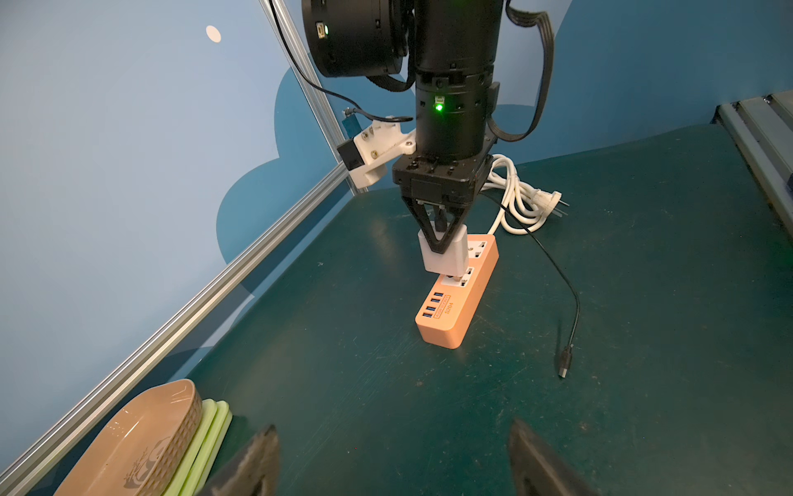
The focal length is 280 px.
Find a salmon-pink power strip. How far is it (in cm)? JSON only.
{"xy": [444, 315], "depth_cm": 30.0}
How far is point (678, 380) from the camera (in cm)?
21.0
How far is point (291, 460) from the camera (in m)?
0.28
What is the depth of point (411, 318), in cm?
35.4
